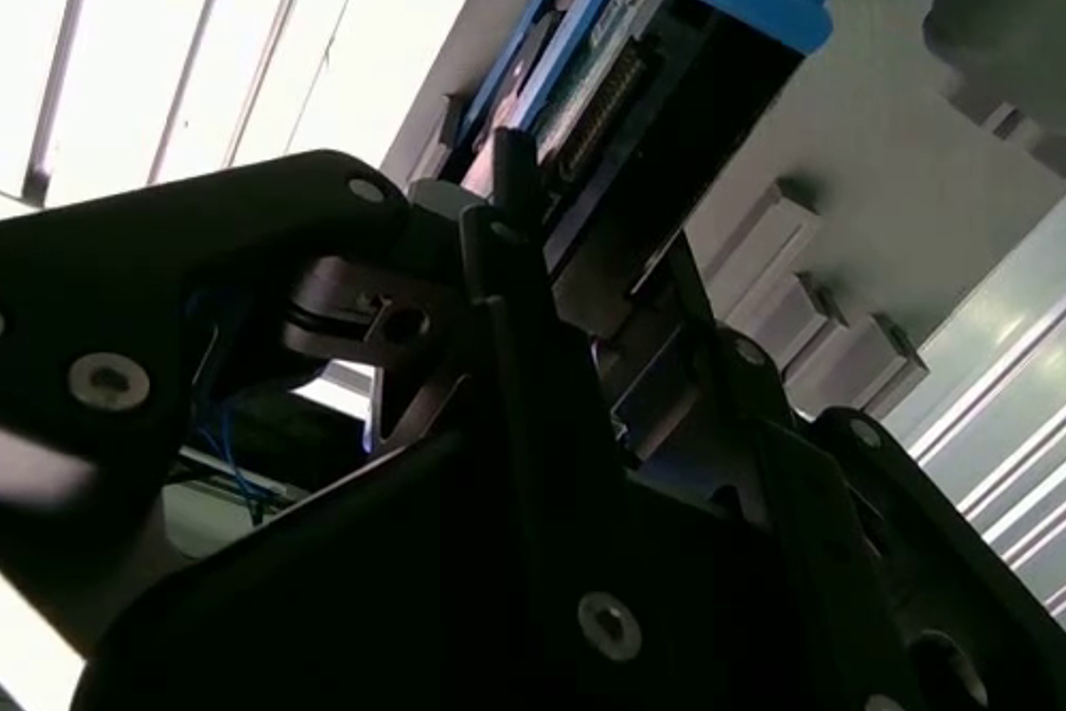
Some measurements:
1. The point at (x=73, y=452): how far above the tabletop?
Its height is 219 mm.
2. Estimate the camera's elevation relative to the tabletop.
The camera is at 266 mm.
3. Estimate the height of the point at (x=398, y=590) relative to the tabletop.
It's 219 mm up.
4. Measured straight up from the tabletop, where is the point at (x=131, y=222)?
It's 190 mm up.
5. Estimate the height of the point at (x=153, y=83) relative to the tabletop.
It's 0 mm up.
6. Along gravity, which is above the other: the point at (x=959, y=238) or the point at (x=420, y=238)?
It's the point at (x=420, y=238).
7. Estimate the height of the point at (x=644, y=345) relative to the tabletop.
It's 155 mm up.
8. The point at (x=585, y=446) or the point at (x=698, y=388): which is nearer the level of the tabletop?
The point at (x=698, y=388) is lower.
